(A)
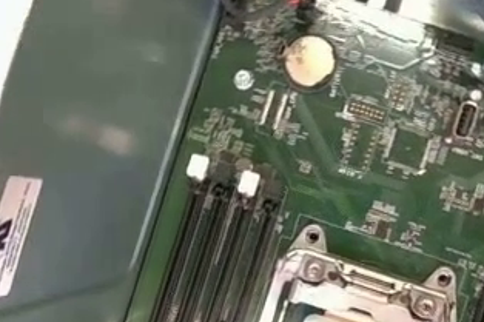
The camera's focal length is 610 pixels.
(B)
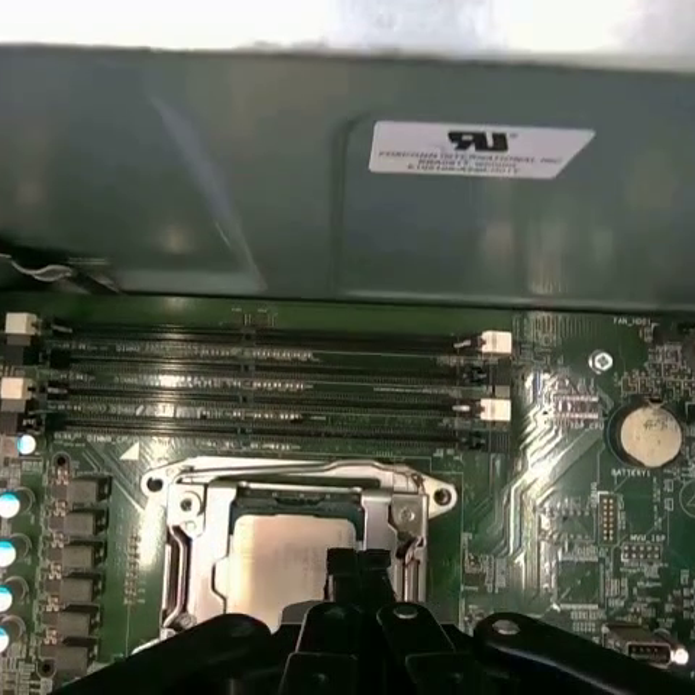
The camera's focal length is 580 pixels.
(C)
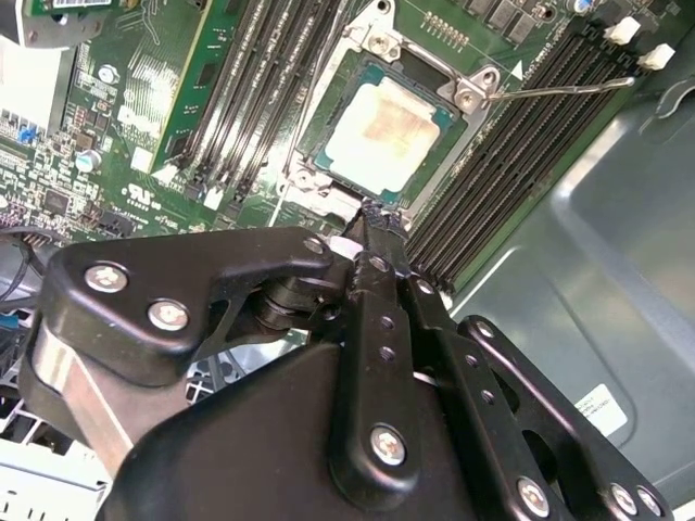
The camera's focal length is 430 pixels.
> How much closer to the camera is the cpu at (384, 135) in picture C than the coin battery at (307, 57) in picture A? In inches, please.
1.8 inches
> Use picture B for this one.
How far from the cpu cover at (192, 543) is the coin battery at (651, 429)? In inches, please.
around 6.0 inches
